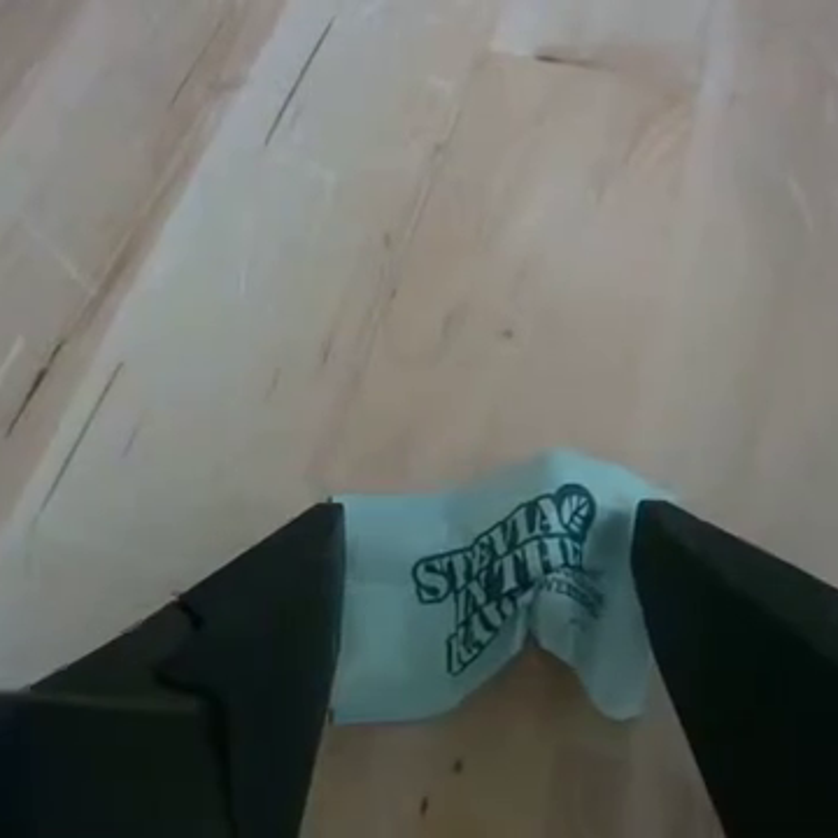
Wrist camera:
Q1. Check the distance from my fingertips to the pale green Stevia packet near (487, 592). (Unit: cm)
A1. approx. 1.0 cm

